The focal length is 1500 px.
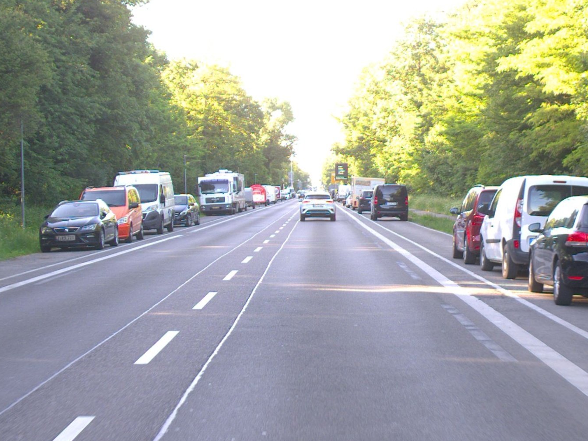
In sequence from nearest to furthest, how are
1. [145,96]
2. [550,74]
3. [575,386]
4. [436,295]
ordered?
1. [575,386]
2. [436,295]
3. [550,74]
4. [145,96]

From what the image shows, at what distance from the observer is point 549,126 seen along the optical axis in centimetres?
6149

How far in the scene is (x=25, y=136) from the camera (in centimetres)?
6151

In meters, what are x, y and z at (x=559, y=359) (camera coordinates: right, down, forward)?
(2.36, 1.23, 13.29)

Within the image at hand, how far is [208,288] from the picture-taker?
2223 centimetres

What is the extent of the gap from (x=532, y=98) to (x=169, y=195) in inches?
715

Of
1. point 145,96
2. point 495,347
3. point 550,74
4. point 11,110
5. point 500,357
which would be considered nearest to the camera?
point 500,357

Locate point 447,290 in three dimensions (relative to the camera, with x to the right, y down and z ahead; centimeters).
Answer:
(226, 102, 2192)

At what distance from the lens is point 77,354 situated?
45.0 feet

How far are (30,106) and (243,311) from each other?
37.1m

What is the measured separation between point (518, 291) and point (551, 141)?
133 feet

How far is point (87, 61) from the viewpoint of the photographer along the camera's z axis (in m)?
72.4

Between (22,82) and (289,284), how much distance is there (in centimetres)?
3110

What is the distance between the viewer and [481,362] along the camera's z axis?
42.6 feet

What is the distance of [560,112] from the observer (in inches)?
2354

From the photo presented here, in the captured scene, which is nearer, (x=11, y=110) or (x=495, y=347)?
(x=495, y=347)

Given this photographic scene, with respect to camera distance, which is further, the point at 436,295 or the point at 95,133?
the point at 95,133

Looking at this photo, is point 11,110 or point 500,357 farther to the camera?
point 11,110

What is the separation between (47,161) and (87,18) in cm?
902

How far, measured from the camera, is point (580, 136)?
58894mm

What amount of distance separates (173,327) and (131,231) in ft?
97.6

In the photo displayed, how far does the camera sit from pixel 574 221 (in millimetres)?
20558

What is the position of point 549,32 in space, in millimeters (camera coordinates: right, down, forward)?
(11419, -8371, 66724)
